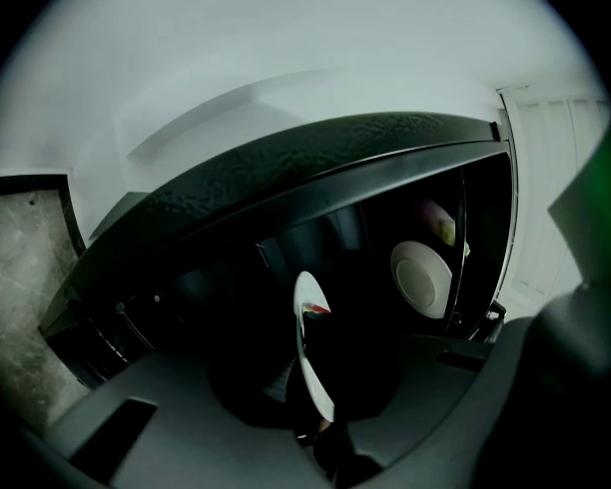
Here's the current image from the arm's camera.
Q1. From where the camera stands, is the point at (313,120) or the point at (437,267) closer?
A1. The point at (437,267)

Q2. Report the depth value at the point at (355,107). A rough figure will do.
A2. Approximately 13 in

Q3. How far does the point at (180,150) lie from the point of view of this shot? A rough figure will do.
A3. Approximately 10 in

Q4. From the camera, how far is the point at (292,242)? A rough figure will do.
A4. Approximately 15 in

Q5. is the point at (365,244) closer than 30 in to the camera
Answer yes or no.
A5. Yes

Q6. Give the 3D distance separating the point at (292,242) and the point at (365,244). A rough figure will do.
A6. Approximately 8 in

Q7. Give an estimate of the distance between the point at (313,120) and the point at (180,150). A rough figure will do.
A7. Approximately 14 in

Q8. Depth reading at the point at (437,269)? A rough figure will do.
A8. Approximately 7 in

